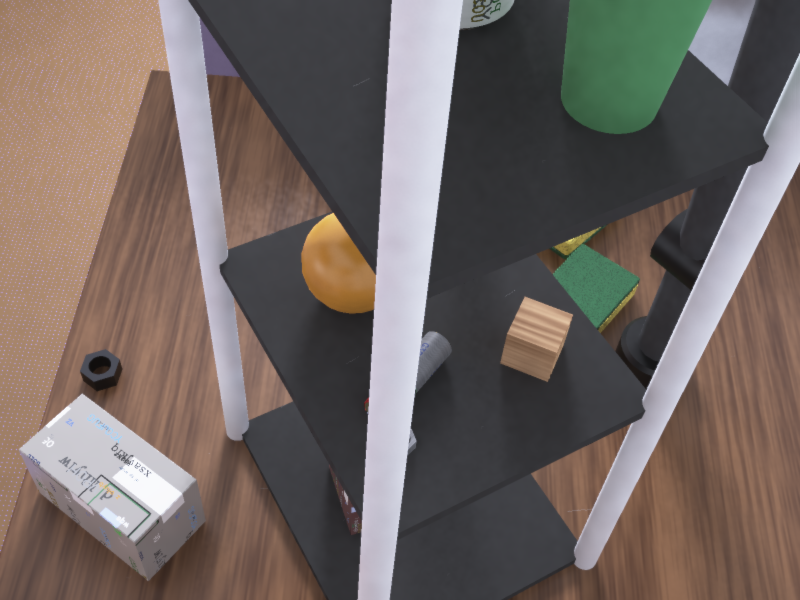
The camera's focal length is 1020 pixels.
1. depth of the box at x=115, y=485
~80.6 centimeters
2. Report the depth value at the nut at x=98, y=362.
~95.7 centimeters
3. How far back from the lens is the cube at x=536, y=338?
~66.0 centimeters
